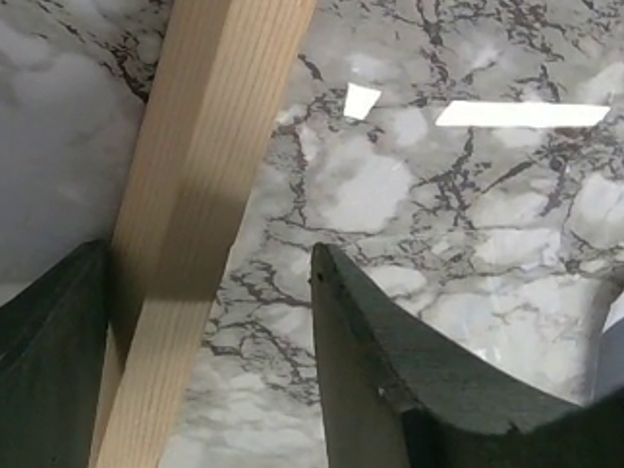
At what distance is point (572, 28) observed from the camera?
0.18m

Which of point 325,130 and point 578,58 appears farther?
point 578,58

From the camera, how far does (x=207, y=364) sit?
18.4 centimetres

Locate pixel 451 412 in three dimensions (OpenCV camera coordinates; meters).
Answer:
(0.012, 0.016, 0.072)

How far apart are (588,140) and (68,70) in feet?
0.46

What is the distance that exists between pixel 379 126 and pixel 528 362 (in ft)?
0.41

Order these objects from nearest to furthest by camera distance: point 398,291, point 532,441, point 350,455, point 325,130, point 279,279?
point 532,441
point 350,455
point 325,130
point 279,279
point 398,291

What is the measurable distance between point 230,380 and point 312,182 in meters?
0.06

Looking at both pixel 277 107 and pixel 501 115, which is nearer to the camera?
pixel 277 107

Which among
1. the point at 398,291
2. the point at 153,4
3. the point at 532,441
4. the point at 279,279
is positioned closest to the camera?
the point at 532,441

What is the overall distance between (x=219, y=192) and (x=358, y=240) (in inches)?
2.30

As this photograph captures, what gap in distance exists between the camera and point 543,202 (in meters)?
0.21

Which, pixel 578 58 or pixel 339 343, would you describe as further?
pixel 578 58

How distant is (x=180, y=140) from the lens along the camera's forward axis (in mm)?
125

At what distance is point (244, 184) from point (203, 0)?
0.03m

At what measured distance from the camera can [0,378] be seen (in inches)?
3.23

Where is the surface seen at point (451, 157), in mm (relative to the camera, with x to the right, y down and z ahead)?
(33, -18, 182)

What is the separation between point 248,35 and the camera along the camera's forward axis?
0.12 meters

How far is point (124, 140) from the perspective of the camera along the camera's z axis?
0.14 meters

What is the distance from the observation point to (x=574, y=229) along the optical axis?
0.739 feet

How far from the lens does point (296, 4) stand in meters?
0.12

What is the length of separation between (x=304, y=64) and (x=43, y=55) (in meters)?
0.05

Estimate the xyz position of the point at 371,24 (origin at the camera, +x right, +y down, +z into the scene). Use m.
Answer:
(0.012, -0.042, 0.148)
